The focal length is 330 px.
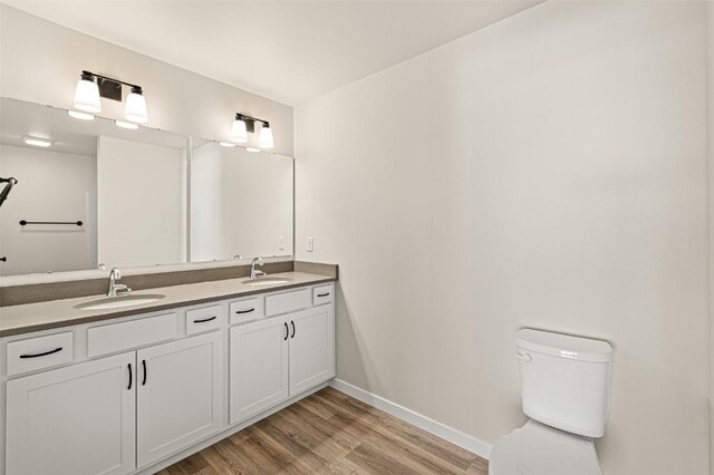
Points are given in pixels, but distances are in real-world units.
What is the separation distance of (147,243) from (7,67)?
1.12 metres

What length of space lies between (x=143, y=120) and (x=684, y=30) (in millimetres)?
2802

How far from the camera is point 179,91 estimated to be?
2.32 metres

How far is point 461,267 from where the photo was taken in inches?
77.1

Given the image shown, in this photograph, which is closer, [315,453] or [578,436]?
[578,436]

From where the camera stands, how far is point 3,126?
1701 mm

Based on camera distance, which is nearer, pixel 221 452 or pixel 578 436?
pixel 578 436

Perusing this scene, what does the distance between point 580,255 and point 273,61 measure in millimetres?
2193

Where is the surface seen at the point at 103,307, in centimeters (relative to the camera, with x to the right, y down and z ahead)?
(-140, 38, 180)

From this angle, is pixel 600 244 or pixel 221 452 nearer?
pixel 600 244

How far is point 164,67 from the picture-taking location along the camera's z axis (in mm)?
2238

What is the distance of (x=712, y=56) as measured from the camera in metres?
1.18

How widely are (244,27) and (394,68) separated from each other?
98cm

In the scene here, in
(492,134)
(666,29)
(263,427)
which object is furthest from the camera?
(263,427)

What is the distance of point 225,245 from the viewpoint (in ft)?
8.50

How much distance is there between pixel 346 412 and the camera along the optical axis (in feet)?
7.74

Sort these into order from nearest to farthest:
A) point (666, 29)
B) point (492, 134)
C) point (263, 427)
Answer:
point (666, 29)
point (492, 134)
point (263, 427)

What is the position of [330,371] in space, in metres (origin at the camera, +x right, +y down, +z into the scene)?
(-0.21, 1.09, 2.66)

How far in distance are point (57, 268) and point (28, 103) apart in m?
0.91

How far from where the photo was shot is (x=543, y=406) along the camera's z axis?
4.79 feet

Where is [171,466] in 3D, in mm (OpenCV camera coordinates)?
(-1026, 1266, 1806)

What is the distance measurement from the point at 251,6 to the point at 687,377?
2.61 meters

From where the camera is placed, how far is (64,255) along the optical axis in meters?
1.87
